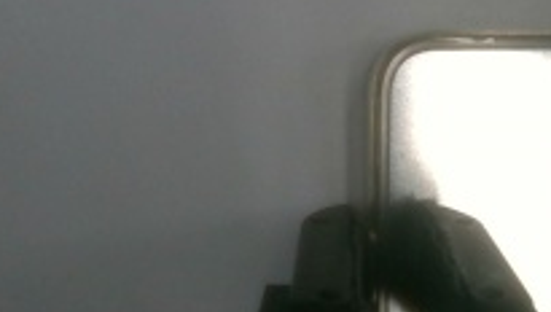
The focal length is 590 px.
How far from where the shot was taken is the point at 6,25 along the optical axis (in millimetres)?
106

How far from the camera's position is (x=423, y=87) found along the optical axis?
105mm

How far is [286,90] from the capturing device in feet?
0.35

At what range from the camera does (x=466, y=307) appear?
6.9 centimetres

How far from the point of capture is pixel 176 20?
105mm

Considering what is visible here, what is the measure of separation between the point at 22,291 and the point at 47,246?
10 millimetres

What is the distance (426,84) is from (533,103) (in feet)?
0.07

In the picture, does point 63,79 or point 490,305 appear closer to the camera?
point 490,305

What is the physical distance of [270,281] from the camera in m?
0.11

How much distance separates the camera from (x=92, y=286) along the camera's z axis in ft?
0.37

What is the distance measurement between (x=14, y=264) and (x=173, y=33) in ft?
0.17

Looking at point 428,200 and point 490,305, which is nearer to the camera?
point 490,305

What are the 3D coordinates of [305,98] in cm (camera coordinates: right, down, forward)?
(0.6, -1.0, 10.7)

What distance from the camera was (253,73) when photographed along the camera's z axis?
10.6cm

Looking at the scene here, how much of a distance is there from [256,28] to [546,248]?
0.07 m

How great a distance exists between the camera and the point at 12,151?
0.357 feet

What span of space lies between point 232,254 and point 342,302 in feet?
0.15

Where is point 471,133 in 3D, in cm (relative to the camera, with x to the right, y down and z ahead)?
(3.7, -0.4, 10.6)

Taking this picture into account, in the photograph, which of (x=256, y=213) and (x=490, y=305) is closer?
(x=490, y=305)

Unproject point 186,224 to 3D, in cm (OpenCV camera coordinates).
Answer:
(-1.6, 1.3, 11.0)
